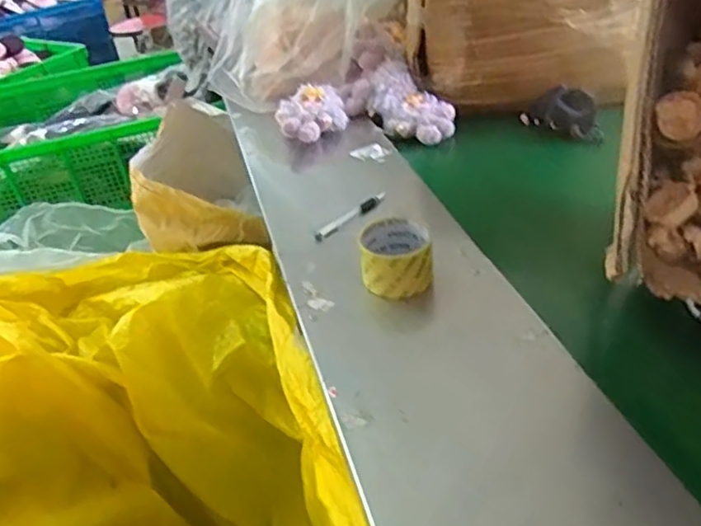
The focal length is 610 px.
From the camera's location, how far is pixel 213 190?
5.387 ft

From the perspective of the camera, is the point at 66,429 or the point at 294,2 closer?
the point at 66,429

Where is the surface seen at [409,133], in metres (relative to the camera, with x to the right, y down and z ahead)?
(0.102, -0.224, 1.050)

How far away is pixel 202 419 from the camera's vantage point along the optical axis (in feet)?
2.818

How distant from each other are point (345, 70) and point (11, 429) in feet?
2.584

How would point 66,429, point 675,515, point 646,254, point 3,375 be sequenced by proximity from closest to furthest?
1. point 675,515
2. point 646,254
3. point 3,375
4. point 66,429

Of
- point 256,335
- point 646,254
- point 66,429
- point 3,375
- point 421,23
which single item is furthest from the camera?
point 421,23

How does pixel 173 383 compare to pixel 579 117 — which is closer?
pixel 173 383

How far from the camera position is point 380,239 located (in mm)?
731

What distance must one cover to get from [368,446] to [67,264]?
0.752 meters

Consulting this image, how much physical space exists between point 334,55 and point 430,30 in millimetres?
179

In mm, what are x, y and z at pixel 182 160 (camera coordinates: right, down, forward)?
(-429, -262, 1556)

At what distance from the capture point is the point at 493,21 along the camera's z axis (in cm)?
101.2

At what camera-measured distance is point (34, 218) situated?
1192 millimetres

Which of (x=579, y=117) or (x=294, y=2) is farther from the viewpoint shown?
(x=294, y=2)

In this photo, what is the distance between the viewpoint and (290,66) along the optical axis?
1.122 m

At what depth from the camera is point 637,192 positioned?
0.571 m

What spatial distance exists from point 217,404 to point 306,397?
231 millimetres

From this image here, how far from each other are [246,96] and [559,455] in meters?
0.912

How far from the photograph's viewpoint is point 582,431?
0.519 metres

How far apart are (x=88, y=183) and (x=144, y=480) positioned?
1171 millimetres

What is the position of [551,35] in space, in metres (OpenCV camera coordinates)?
(0.334, -0.380, 1.014)

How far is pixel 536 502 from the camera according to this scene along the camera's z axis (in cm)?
47.2
